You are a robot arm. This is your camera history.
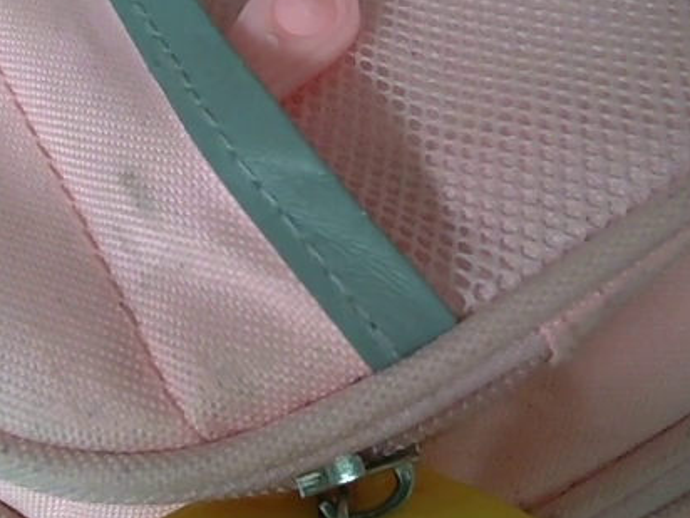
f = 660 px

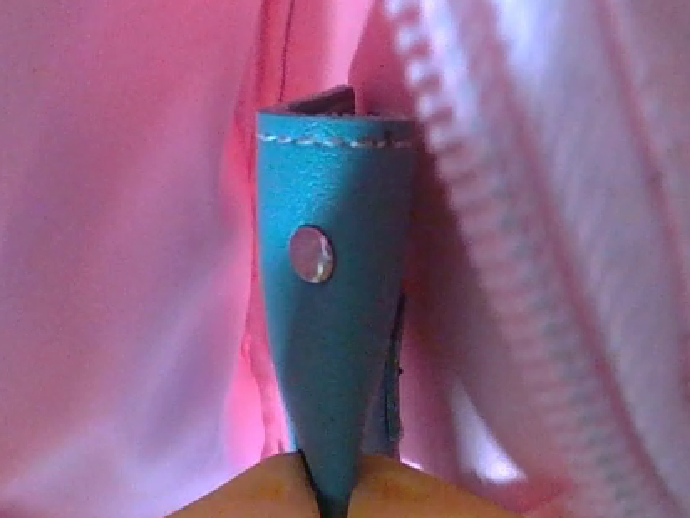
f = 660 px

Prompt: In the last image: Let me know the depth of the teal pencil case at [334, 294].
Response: 3.0 inches

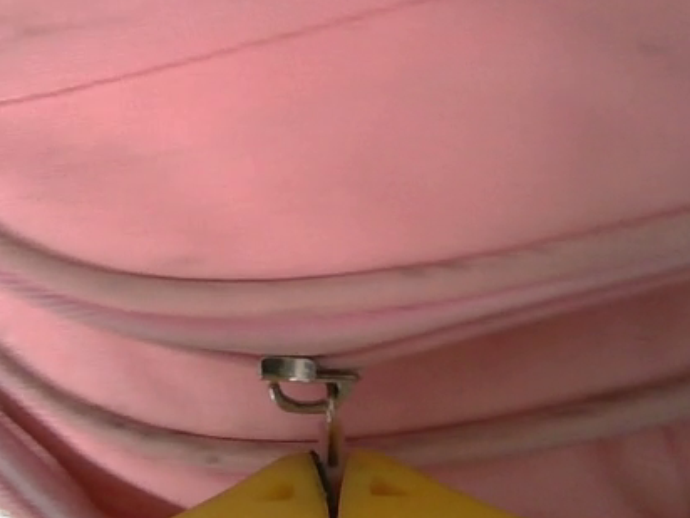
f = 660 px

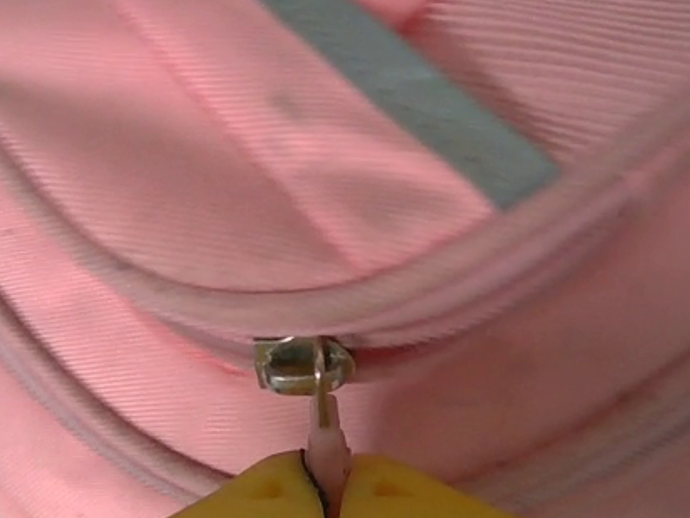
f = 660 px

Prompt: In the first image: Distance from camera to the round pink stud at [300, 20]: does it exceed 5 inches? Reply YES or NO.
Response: NO

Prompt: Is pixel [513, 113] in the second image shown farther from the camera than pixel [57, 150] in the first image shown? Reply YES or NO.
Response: NO

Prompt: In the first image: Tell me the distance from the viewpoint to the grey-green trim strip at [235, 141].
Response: 3.1 inches

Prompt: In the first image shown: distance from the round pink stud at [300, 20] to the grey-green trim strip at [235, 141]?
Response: 0.7 inches

